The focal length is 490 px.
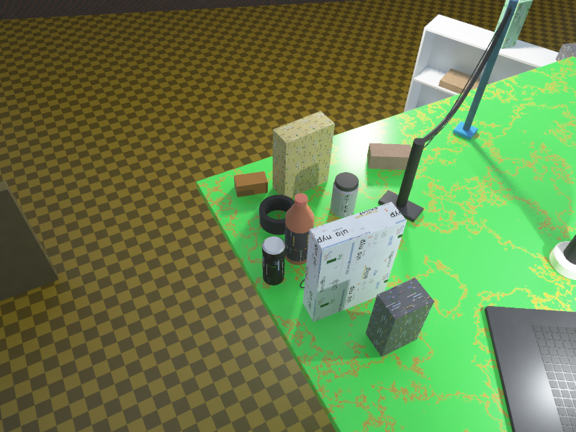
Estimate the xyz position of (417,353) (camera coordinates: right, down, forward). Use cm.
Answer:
(28.9, 30.7, 110.1)

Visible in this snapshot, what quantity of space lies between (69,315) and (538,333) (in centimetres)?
183.9

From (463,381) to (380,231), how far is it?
0.386 metres

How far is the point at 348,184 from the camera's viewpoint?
1.285 m

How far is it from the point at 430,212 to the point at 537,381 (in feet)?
1.670

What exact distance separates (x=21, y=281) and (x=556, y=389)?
2070 mm

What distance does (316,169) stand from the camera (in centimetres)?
138.7

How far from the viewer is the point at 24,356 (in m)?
2.013

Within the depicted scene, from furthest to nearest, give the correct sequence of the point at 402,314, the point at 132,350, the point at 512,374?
the point at 132,350 > the point at 512,374 > the point at 402,314

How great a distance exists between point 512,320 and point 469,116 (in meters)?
0.703

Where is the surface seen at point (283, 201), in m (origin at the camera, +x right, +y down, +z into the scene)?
(-0.013, -0.040, 1.345)

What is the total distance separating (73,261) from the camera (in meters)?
2.333

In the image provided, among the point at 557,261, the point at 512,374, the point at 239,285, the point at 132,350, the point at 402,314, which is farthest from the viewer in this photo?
the point at 239,285

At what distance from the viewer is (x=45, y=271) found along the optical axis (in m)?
2.186

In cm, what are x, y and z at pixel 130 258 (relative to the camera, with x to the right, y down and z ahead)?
(-75.3, 20.2, 235.5)

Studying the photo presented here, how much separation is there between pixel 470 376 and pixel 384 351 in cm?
19.5

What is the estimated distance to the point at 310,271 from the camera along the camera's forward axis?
1049 mm

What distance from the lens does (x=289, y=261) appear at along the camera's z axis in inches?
49.42

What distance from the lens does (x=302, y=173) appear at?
1.360 m

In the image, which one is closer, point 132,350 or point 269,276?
point 269,276

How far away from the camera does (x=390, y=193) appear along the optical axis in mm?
1410

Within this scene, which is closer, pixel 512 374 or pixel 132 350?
pixel 512 374

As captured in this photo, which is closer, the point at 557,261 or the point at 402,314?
the point at 402,314
